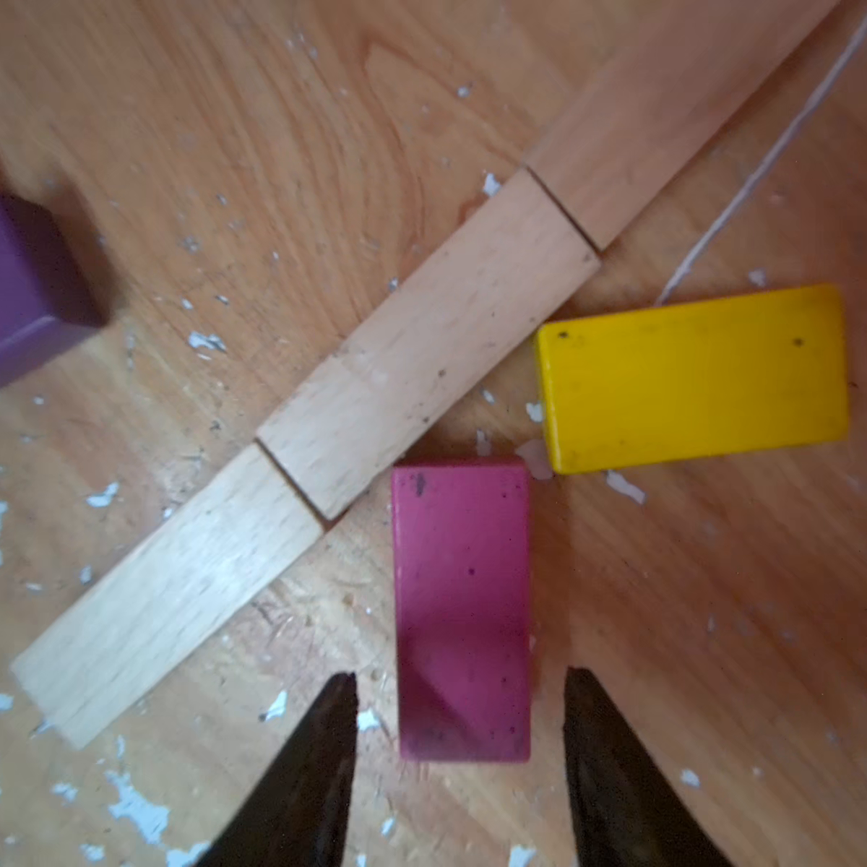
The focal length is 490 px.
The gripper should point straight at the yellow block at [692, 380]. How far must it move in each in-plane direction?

Just 4.7 cm right and 5.1 cm up.

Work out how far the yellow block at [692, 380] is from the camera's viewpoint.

Estimated at 10.0 cm.

